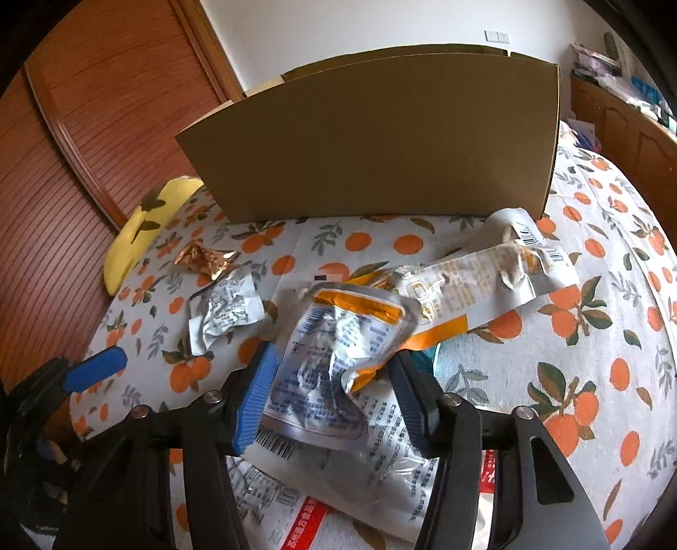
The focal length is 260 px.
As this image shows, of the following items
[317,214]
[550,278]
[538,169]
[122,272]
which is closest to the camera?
[550,278]

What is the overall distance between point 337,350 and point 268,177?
16.2 cm

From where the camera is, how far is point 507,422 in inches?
2.42

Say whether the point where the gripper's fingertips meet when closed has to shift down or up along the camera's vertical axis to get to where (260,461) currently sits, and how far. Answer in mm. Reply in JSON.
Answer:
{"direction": "down", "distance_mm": 49}

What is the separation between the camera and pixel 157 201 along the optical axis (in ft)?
1.748

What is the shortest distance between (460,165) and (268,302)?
0.164m

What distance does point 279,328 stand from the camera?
6.59 inches

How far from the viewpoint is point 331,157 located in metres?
0.172

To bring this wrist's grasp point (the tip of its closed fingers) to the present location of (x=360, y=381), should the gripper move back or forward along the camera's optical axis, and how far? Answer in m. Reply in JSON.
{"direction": "back", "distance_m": 0.026}

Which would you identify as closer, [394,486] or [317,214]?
[394,486]

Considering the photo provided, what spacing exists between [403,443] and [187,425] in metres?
0.083

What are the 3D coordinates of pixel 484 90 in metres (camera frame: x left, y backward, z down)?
(-0.085, -0.097, -0.106)

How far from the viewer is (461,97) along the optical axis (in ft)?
0.350

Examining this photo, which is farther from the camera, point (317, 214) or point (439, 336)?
point (317, 214)

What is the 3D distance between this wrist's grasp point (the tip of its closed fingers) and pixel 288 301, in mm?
63

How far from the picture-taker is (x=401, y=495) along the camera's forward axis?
74 millimetres

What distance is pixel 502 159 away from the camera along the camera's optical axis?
0.128 metres

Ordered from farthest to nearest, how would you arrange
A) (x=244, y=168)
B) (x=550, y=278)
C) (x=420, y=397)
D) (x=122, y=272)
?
1. (x=122, y=272)
2. (x=244, y=168)
3. (x=550, y=278)
4. (x=420, y=397)

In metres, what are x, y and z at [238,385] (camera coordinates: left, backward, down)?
(0.033, -0.082, 0.037)

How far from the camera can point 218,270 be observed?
0.731 ft

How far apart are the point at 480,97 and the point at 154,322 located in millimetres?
320

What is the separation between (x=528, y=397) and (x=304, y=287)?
0.157 metres

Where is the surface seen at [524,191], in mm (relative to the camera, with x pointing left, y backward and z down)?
(-136, -138, -63)

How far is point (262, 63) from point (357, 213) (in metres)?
2.081

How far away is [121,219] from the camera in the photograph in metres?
0.562

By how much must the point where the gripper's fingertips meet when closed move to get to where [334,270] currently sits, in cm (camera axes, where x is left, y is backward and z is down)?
(-0.1, -5.6, -4.3)
